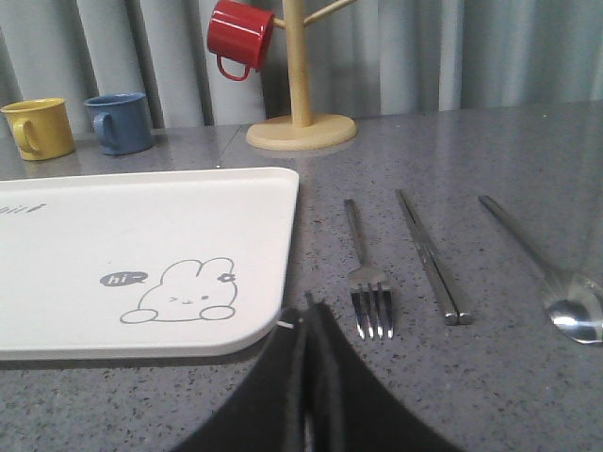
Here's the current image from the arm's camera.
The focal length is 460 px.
How much approach distance remains between the fingertips and the white plate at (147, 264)? Tell me briefly. -> About 7.8in along the axis.
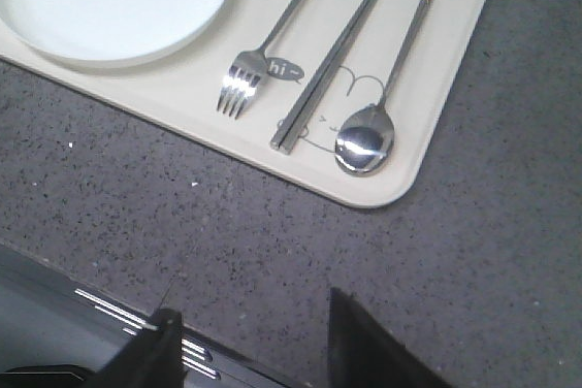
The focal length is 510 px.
How much approach distance remains between the fingertips and the tray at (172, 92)? Tell me briefly. -> About 10.4in along the axis.
